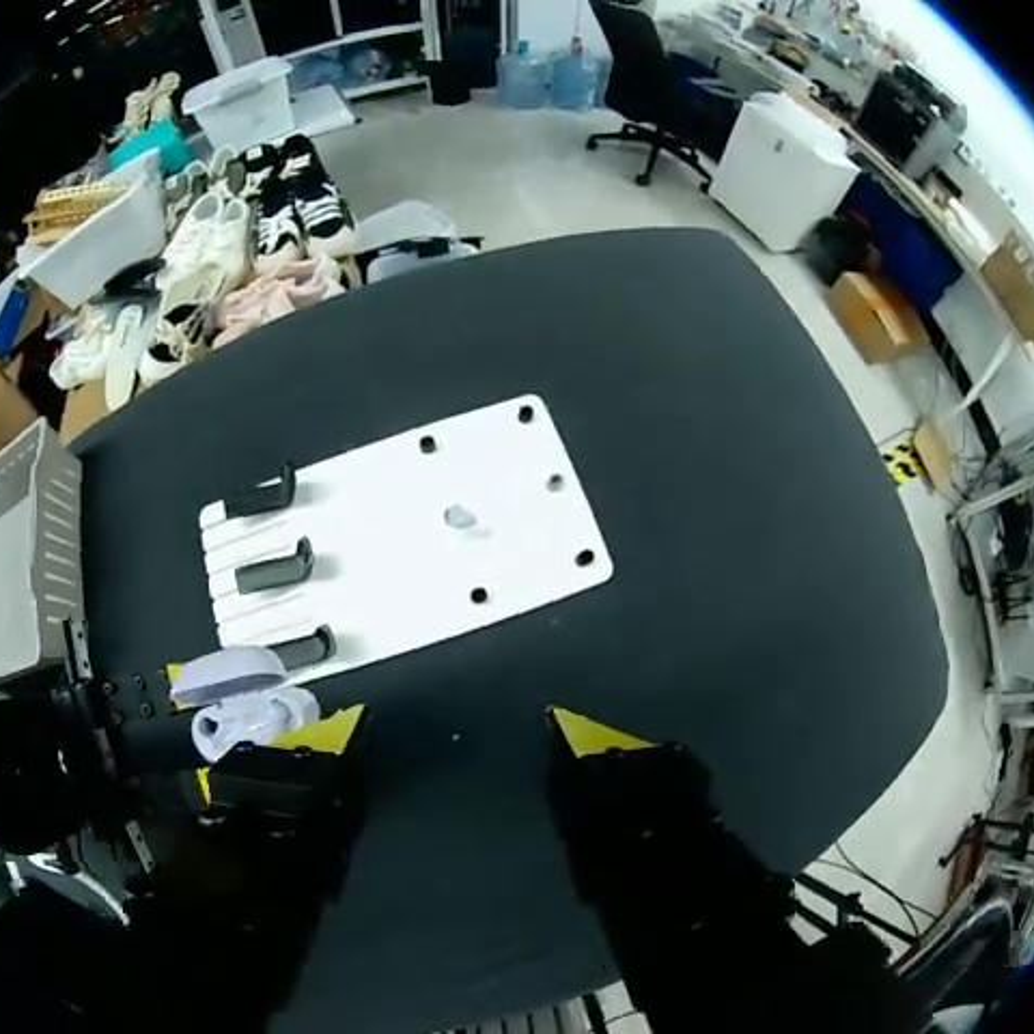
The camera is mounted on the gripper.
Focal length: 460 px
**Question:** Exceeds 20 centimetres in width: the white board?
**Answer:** nope

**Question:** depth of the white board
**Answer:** 32.7 centimetres

